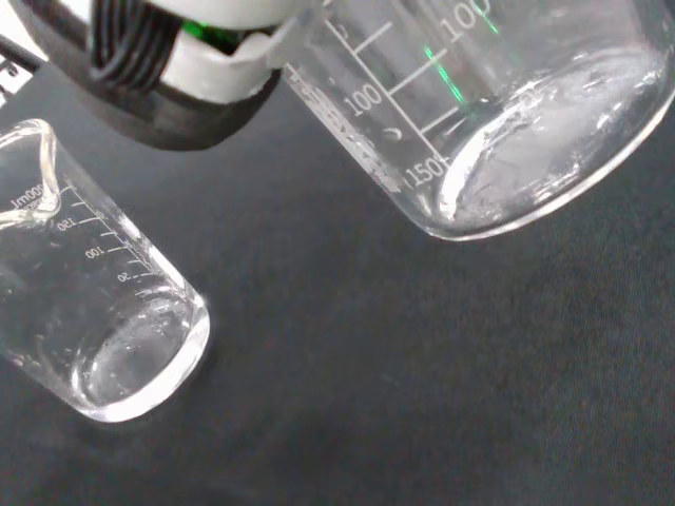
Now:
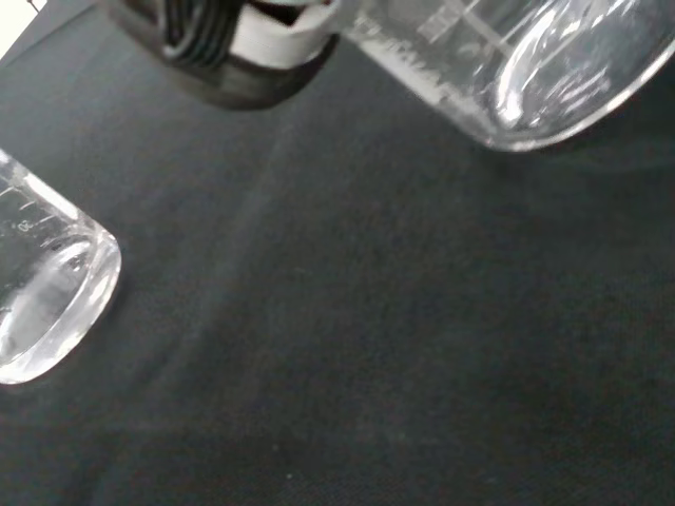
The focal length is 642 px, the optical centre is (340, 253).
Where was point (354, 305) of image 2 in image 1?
[440, 424]
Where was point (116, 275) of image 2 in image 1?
[205, 339]
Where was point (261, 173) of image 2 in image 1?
[346, 273]
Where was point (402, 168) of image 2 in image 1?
[481, 307]
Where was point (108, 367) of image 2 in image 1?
[201, 426]
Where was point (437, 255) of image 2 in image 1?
[513, 397]
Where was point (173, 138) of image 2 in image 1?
[254, 212]
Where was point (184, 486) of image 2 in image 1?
out of view
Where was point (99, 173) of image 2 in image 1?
[177, 227]
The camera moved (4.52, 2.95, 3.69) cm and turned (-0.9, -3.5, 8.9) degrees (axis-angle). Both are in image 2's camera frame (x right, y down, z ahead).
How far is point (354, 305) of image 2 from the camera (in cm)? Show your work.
Match in image 1: (440, 424)
Lens distortion: small
Corrected for the turn = (440, 424) rotated by (0.9, 3.5, -8.9) degrees = (505, 395)
Disparity in x = 505 − 354 = 151 px
Pixels from centre = 505 − 340 = 165 px
Depth = (focal length × move right − pixels from centre × move ahead) ÷ disparity = (642 × 4.52 − 165 × 3.69) ÷ 151 = (2901.84 − 608.85) ÷ 151 = 2292.99 ÷ 151 = 15.2 cm
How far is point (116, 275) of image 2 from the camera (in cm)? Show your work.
Match in image 1: (205, 339)
Lens distortion: small
Corrected for the turn = (205, 339) rotated by (0.9, 3.5, -8.9) degrees = (259, 345)
Disparity in x = 259 − 116 = 143 px
Pixels from centre = 259 − 340 = -81 px
Depth = (focal length × move right − pixels from centre × move ahead) ÷ disparity = (642 × 4.52 − (-81) × 3.69) ÷ 143 = (2901.84 − (-298.89)) ÷ 143 = 3200.73 ÷ 143 = 22.4 cm
